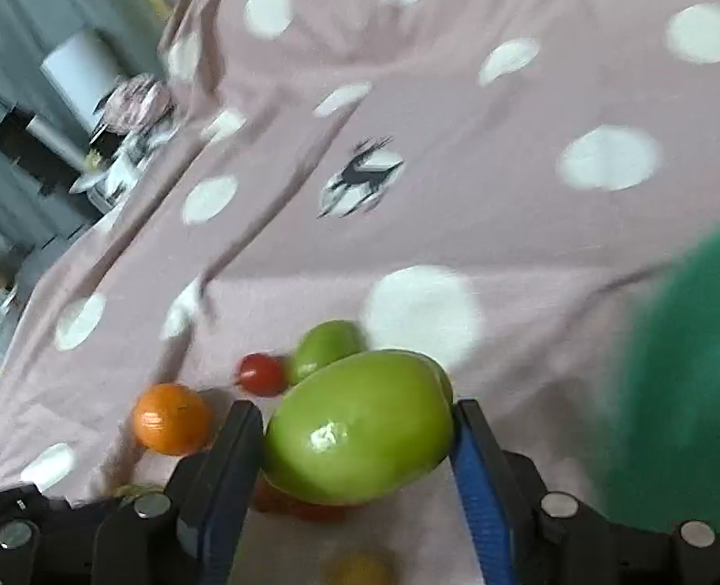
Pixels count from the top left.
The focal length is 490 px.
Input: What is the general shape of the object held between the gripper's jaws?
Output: The held object is roughly oval.
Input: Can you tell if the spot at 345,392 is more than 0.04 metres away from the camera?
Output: yep
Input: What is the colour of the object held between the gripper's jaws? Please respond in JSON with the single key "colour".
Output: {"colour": "green"}
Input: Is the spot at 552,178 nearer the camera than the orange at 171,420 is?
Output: nope
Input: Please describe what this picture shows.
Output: A gripper holds a glossy green, rounded object above a pale pink cloth with white spots, on which several other small, colourful, fruit-like objects are resting.
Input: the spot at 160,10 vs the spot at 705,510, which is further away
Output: the spot at 160,10
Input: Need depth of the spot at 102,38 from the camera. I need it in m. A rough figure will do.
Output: 1.04 metres
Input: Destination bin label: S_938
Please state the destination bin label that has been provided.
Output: The destination bin label is S_938.
